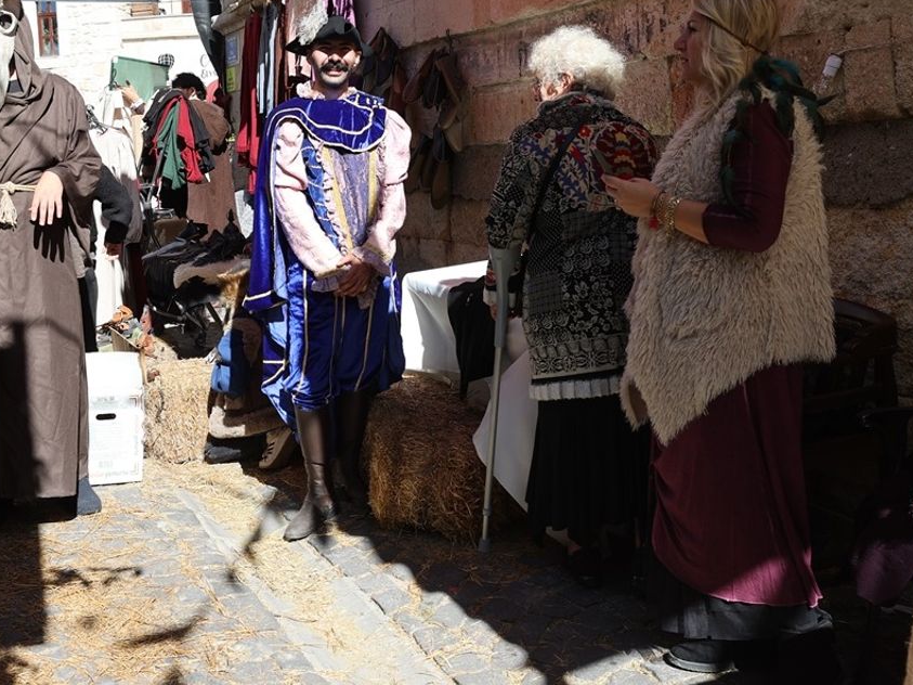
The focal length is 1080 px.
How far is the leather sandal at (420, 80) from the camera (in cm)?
692.6
